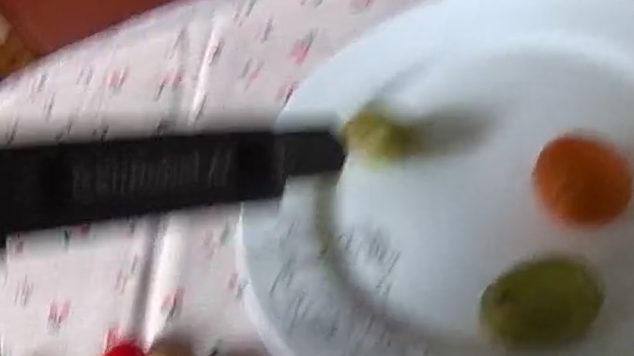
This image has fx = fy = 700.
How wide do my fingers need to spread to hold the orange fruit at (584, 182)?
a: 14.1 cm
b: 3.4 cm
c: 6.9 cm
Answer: b
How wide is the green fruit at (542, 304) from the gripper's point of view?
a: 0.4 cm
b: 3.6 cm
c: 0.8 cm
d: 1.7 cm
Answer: b
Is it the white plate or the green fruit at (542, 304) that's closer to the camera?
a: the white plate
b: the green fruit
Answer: b
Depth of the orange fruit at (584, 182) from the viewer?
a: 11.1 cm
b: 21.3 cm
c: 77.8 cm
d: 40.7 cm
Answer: b
